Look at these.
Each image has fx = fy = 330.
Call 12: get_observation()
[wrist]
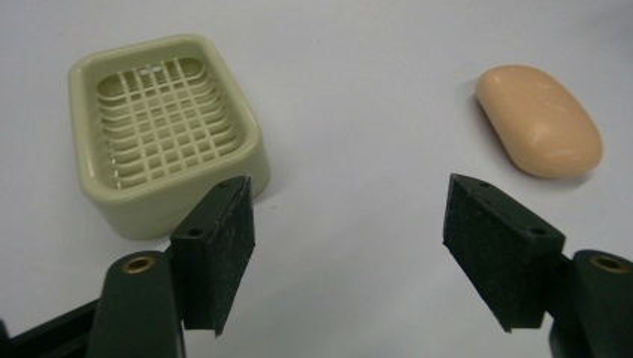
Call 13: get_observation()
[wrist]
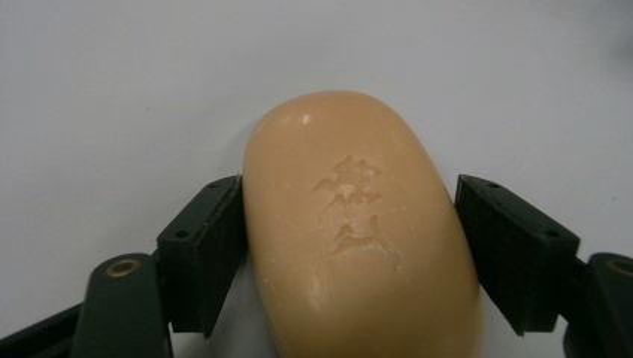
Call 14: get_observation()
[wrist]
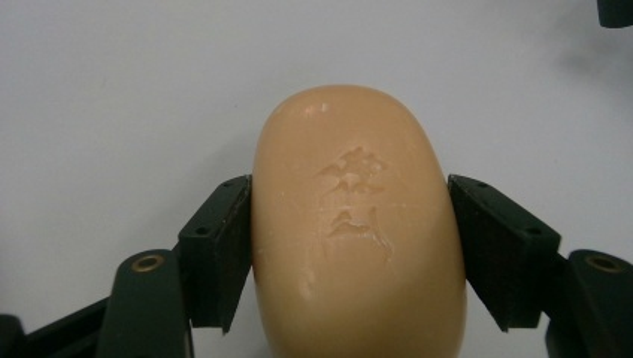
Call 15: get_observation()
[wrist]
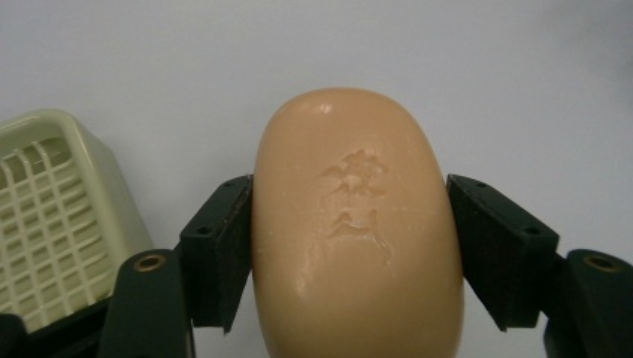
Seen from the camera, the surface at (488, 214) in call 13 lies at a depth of 7.8 cm.
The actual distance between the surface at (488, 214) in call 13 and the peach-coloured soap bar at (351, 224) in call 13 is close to 3.4 cm.
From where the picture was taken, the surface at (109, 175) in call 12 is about 15.7 cm away.
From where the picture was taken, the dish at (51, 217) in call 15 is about 15.9 cm away.
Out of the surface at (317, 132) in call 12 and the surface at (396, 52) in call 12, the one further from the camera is the surface at (396, 52) in call 12.
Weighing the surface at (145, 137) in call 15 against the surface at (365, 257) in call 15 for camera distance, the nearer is the surface at (365, 257) in call 15.
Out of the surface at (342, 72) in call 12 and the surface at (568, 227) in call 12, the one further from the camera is the surface at (342, 72) in call 12.
